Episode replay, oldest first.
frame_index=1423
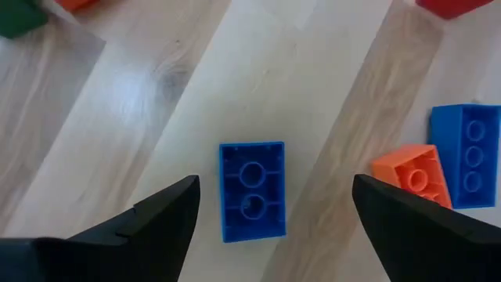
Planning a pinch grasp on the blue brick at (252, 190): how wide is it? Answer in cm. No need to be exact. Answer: 3 centimetres.
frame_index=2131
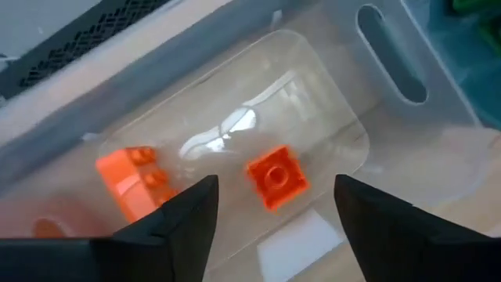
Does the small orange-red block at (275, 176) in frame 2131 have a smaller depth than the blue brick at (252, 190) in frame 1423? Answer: No.
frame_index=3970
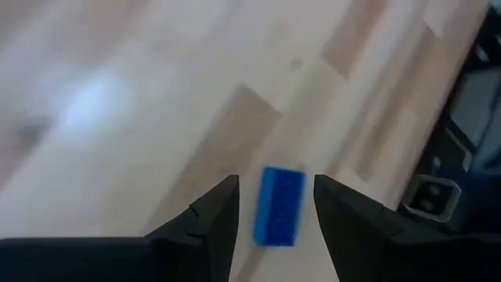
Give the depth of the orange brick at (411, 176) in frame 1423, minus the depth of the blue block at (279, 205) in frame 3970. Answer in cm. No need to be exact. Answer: -7 centimetres.
